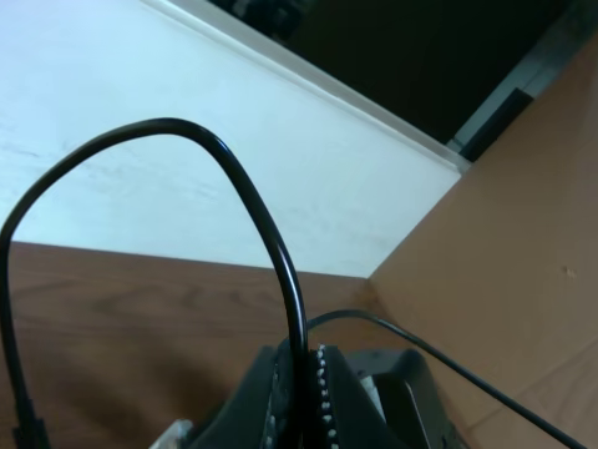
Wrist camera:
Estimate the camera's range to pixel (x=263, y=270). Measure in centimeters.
83.1 centimeters
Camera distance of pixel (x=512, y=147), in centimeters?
88.8 centimeters
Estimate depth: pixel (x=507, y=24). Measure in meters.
0.880 meters
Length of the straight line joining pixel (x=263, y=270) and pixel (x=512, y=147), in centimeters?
60.8 centimeters
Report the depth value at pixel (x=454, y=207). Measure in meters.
0.957 meters
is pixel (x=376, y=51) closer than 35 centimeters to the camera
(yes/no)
no
